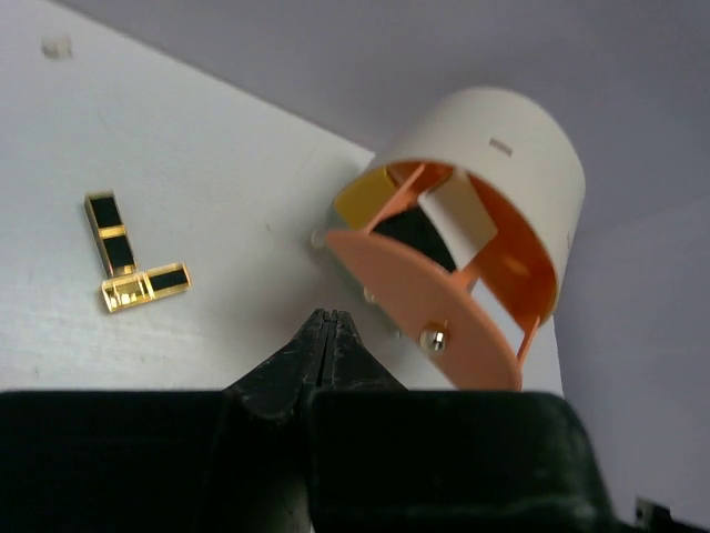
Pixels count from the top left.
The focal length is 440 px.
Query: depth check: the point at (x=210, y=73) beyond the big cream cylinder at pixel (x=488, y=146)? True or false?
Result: true
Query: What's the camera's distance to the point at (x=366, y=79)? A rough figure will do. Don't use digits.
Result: fifty-one centimetres
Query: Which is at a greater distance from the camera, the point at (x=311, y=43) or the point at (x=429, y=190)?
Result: the point at (x=311, y=43)
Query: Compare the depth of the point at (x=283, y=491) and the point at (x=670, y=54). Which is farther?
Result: the point at (x=670, y=54)
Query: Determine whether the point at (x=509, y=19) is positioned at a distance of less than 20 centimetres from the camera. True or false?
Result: false
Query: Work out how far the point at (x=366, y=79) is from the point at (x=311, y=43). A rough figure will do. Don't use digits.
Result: eight centimetres
